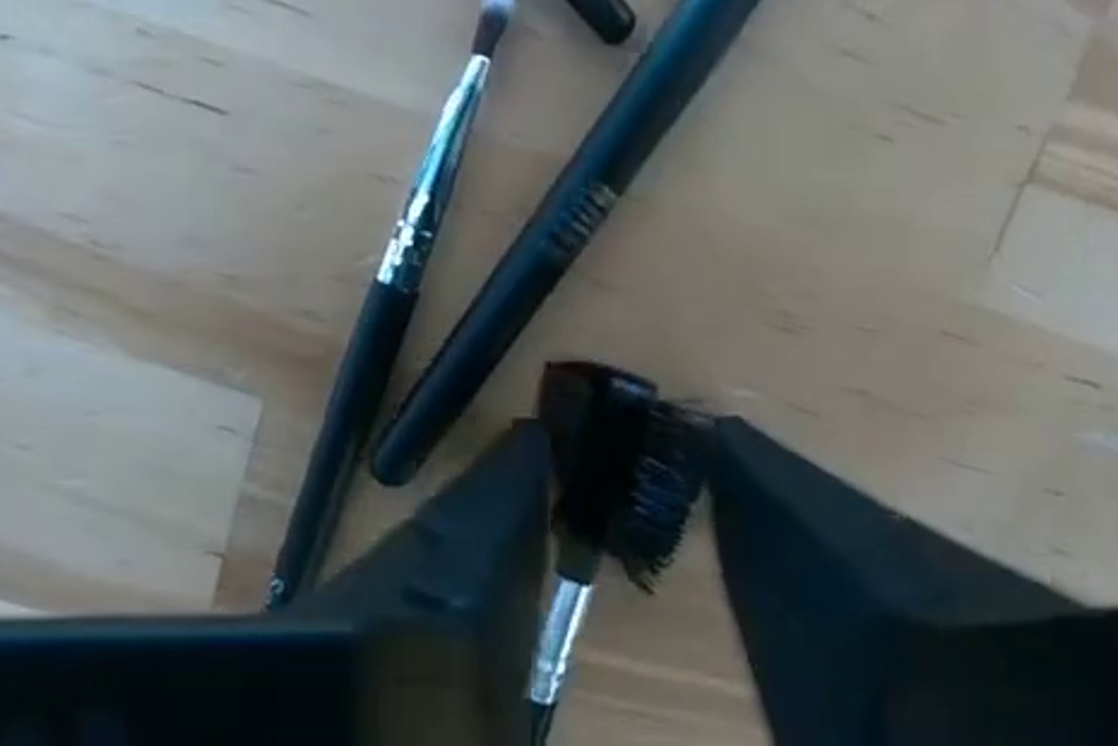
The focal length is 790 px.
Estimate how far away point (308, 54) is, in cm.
7.9
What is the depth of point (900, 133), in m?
0.08
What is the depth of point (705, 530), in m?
0.09
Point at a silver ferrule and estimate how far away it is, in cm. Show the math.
Location: (419, 220)
Edge pixels: (396, 285), (475, 55)
Size in the image = sqrt((475 - 396)**2 + (285 - 55)**2) = 243 px
Actual size ~ 2.5 cm
Depth = focal length * actual size / size in the image = 790 * 2.5 / 243 = 8.1 cm
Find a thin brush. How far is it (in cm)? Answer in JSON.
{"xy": [383, 323], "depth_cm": 8.4}
